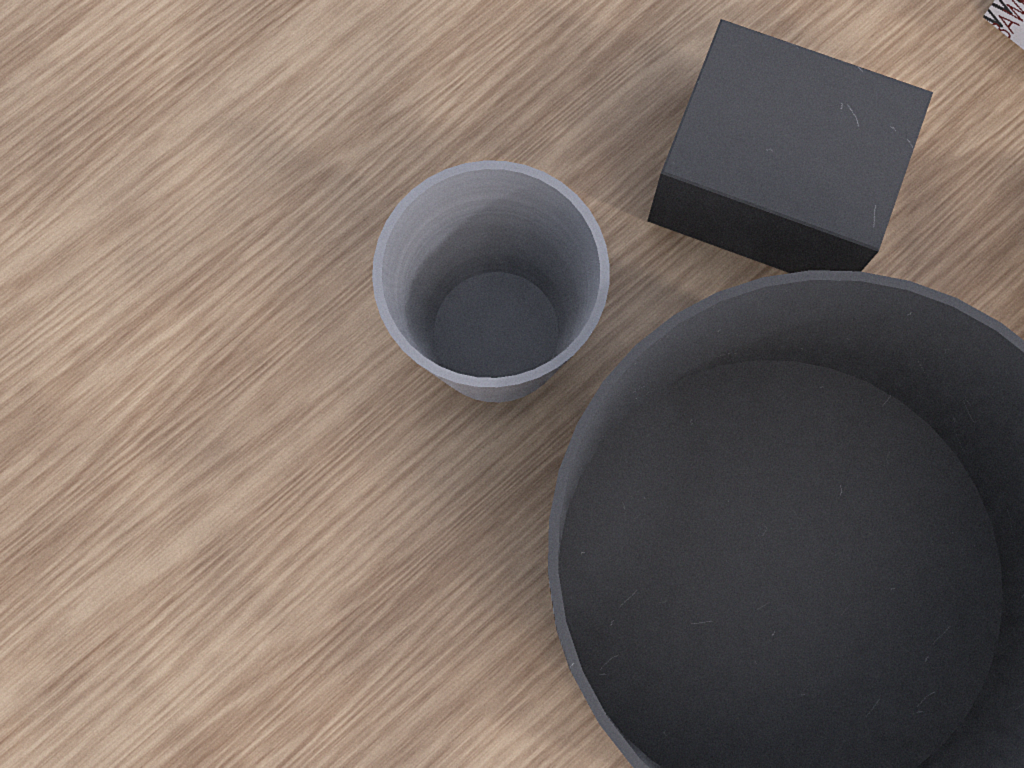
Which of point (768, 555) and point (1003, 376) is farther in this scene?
point (768, 555)

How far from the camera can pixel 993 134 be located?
0.477 meters

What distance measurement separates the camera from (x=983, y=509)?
441 millimetres

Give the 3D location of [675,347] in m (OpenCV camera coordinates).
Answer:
(0.053, -0.012, 0.393)

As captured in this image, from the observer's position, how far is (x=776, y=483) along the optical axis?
1.456 feet

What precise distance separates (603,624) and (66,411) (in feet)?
0.704

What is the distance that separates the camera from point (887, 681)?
428 mm

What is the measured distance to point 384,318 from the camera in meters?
0.383

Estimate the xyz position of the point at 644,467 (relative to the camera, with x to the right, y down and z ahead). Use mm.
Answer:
(48, 31, 446)

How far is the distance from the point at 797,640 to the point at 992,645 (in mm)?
69

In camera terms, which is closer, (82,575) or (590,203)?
(82,575)

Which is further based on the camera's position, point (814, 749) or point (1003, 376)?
point (814, 749)

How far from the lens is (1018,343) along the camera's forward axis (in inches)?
14.20

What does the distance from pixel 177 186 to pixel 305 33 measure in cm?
8.1

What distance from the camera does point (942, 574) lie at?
436 millimetres

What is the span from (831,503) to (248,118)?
269 millimetres

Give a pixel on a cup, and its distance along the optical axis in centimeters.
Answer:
[491,277], 46.2 centimeters

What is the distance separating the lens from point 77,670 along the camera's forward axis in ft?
1.429
